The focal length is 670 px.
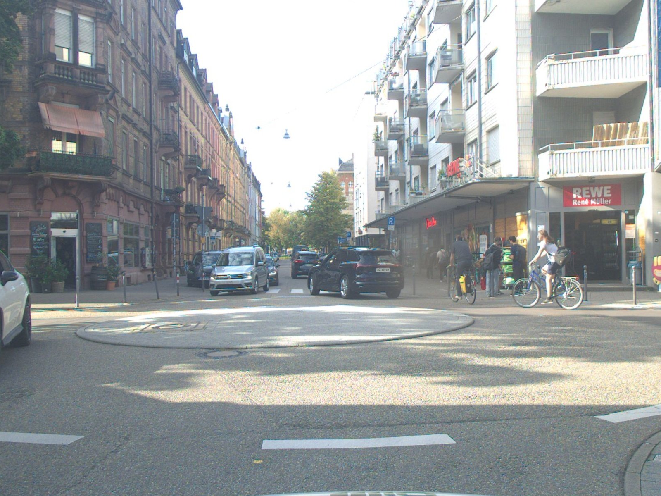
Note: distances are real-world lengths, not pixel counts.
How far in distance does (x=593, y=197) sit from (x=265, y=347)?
50.4ft

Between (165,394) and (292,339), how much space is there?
3.82 meters

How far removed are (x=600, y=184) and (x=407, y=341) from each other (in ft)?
46.4

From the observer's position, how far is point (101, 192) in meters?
28.3

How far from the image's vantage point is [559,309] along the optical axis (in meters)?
15.3

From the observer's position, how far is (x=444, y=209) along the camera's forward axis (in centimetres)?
3539

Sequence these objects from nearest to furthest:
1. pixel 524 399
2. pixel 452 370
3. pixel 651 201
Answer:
pixel 524 399 → pixel 452 370 → pixel 651 201

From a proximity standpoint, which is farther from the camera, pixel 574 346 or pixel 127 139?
pixel 127 139

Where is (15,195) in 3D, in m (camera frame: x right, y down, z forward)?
(-12.41, -1.96, 26.64)

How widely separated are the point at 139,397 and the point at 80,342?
16.5ft

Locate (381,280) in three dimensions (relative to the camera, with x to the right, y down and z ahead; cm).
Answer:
(160, 96, 2072)

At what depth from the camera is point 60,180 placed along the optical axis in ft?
90.3

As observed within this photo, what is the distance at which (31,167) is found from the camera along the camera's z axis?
26556mm

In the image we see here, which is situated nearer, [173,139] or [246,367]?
[246,367]

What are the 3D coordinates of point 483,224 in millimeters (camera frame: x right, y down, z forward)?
(6550, -965, 28307)

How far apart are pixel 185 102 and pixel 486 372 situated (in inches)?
1915

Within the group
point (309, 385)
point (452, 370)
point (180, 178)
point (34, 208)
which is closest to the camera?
point (309, 385)

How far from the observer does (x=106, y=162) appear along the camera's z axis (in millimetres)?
28259

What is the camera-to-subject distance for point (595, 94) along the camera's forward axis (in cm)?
2229

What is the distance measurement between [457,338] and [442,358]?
1.98 metres

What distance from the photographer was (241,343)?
10298 mm

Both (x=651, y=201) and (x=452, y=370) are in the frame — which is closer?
(x=452, y=370)

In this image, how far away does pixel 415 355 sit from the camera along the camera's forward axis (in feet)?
29.5
